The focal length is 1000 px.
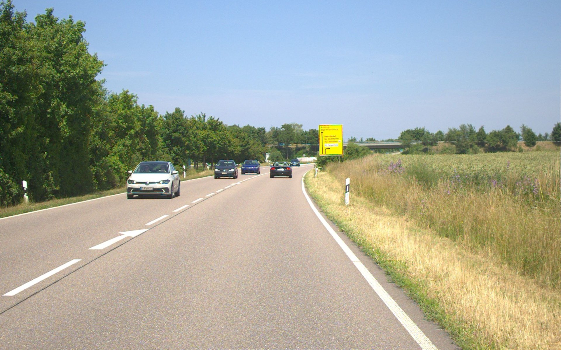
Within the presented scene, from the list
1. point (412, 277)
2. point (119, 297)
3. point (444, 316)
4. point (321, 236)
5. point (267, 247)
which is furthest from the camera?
point (321, 236)

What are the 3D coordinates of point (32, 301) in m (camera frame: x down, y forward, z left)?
(1.37, 10.64, 2.62)

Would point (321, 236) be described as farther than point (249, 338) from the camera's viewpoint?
Yes

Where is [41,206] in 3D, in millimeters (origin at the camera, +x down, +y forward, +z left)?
(1043, 30451, 7229)

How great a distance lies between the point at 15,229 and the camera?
21.0 meters

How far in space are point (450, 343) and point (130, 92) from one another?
175ft

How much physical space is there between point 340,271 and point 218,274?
1.72 meters

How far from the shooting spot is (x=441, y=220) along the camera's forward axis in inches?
921

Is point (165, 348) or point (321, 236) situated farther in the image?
point (321, 236)

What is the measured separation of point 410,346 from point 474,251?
10556mm

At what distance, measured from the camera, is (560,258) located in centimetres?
1342

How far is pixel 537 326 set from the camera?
9.27 meters

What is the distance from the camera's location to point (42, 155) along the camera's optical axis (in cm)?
3681

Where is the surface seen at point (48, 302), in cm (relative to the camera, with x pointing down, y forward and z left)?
(137, 1052, 242)

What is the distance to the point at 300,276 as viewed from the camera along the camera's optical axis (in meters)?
13.0

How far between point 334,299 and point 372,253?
531 centimetres

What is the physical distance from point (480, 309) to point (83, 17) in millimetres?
36074

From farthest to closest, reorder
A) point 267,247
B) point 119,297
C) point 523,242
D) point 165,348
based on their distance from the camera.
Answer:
1. point 267,247
2. point 523,242
3. point 119,297
4. point 165,348

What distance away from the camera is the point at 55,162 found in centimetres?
3831

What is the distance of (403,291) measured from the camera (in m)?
11.6

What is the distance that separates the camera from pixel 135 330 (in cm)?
895

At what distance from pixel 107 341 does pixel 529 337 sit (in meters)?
3.51

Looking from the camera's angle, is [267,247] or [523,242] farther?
[267,247]
